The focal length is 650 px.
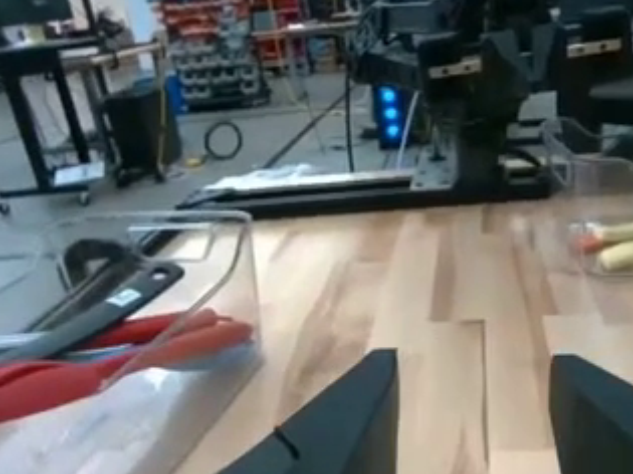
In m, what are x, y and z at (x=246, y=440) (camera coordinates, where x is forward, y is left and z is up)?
(0.404, 0.042, -0.125)

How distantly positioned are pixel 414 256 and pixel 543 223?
135 mm

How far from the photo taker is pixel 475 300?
19.96 inches

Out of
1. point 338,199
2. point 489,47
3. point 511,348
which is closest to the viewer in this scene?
point 511,348

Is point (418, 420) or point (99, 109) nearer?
point (418, 420)

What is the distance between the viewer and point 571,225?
0.555 meters

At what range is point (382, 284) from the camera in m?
0.564

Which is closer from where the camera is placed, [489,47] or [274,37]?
[489,47]

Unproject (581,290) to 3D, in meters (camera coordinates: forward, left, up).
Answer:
(0.486, -0.208, -0.042)

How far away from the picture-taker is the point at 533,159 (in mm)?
705

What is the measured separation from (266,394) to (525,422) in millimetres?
176

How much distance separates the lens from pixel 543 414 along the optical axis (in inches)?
14.24

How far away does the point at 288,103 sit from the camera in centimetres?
467.0

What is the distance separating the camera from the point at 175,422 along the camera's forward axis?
437 mm

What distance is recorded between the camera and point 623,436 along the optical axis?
0.233 feet

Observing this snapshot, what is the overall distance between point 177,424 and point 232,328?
8.5cm

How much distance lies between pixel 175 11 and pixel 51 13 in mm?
957

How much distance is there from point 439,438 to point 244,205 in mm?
491

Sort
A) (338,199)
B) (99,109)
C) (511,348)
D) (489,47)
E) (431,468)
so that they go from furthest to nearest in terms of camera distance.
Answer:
1. (99,109)
2. (338,199)
3. (489,47)
4. (511,348)
5. (431,468)

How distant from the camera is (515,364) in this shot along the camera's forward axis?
414 mm

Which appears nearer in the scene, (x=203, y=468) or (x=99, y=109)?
(x=203, y=468)

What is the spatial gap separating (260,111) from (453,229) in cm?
411.3

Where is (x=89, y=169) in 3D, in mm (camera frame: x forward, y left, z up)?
(3851, 1236, 367)
